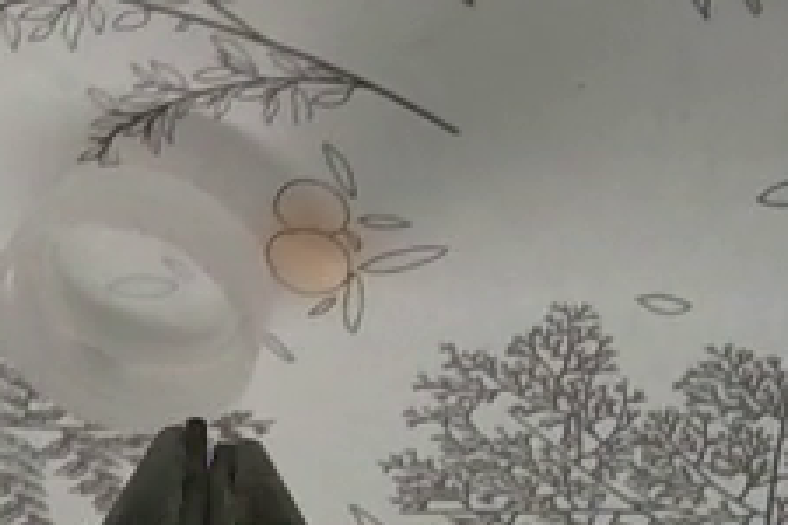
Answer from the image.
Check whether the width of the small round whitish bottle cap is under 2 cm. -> no
